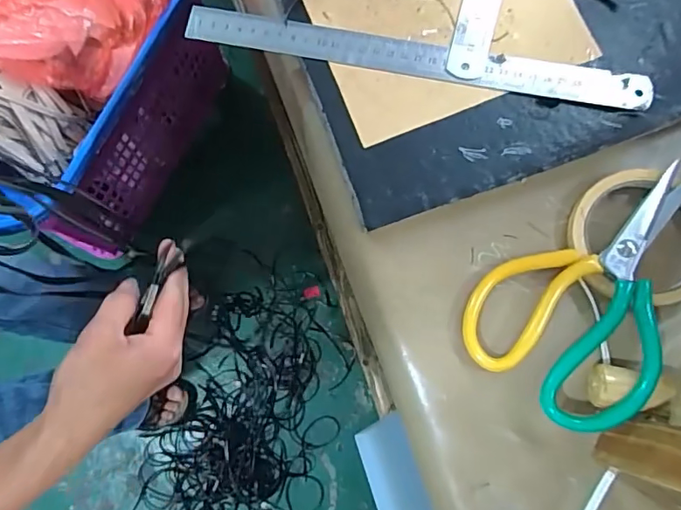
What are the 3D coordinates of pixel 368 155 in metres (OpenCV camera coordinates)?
(0.019, -0.068, 0.352)

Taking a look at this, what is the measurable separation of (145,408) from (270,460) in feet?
0.851

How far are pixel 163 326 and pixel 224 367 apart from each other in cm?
72.0

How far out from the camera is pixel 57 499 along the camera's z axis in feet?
3.126

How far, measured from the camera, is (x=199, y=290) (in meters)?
1.007

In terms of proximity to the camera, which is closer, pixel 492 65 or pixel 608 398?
pixel 608 398

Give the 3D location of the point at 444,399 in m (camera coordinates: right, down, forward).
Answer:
(0.070, 0.098, 0.349)

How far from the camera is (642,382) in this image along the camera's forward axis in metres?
0.322

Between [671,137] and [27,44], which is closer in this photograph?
[671,137]

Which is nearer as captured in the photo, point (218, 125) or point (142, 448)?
point (142, 448)

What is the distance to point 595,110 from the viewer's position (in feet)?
1.176

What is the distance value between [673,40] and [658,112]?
57 mm

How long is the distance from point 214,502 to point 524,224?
2.797ft

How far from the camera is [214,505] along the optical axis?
0.959m

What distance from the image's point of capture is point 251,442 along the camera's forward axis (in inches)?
38.28

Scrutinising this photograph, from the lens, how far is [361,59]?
1.198ft

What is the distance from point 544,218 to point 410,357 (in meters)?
0.137

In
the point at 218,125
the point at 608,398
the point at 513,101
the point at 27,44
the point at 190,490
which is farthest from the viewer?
the point at 218,125

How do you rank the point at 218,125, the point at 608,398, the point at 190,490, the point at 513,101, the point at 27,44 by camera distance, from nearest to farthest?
1. the point at 608,398
2. the point at 513,101
3. the point at 27,44
4. the point at 190,490
5. the point at 218,125

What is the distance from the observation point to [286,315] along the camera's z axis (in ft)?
3.378

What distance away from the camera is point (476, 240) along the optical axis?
369 mm

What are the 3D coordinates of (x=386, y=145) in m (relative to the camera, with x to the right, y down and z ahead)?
(0.032, -0.075, 0.353)

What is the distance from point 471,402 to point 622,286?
4.81 inches
